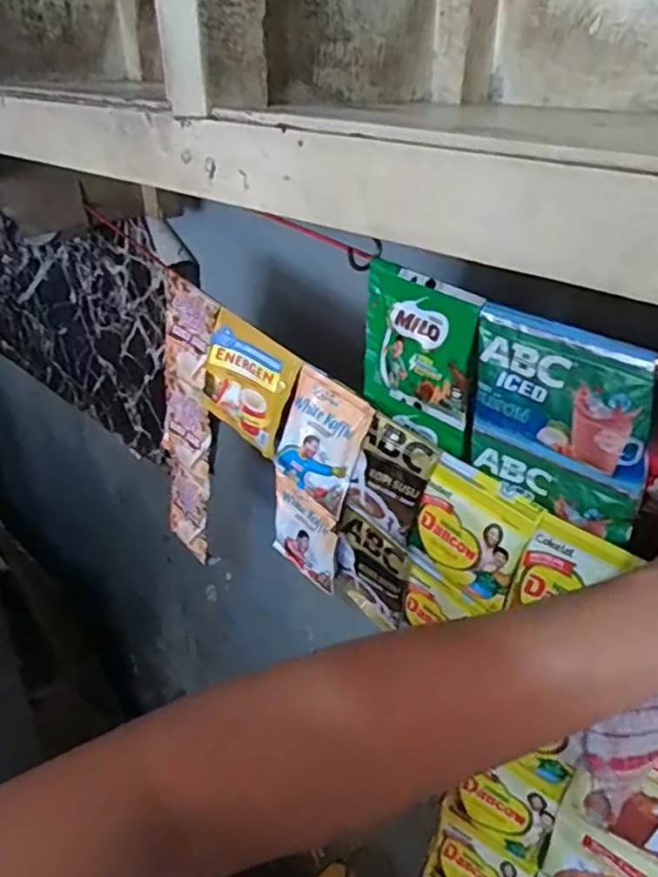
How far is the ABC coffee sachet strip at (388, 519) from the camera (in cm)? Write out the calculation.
Opposite edges: (403, 427), (361, 612)
Physical size ~ 15.8 cm
Size in the image = sqrt((403 - 361)**2 + (612 - 427)**2) = 190 px
Focal length ~ 650 px
Depth = focal length * physical size / size in the image = 650 * 15.8 / 190 = 54.1 cm
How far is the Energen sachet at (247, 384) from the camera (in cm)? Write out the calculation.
Opposite edges: (220, 308), (272, 458)
Physical size ~ 14.4 cm
Size in the image = sqrt((272 - 220)**2 + (458 - 308)**2) = 159 px
Depth = focal length * physical size / size in the image = 650 * 14.4 / 159 = 58.9 cm
